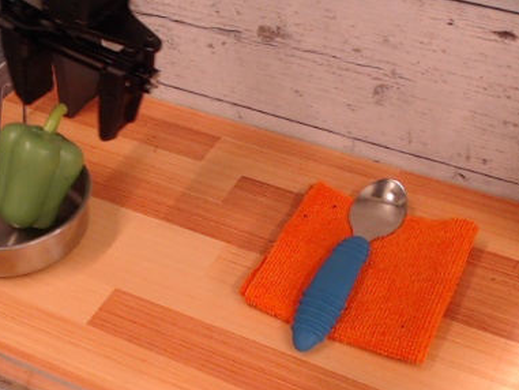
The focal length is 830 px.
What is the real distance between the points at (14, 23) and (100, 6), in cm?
5.2
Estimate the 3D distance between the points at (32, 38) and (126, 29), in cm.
6.1
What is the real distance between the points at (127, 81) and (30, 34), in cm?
6.6
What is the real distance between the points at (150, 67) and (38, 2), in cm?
6.8
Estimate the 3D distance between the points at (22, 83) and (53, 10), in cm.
5.9
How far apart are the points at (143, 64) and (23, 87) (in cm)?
8.3
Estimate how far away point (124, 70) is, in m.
0.426
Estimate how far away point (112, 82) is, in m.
0.430
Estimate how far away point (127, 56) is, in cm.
42.8
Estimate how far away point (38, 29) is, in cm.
44.6
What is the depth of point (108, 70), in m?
0.427
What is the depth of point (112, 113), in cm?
44.5
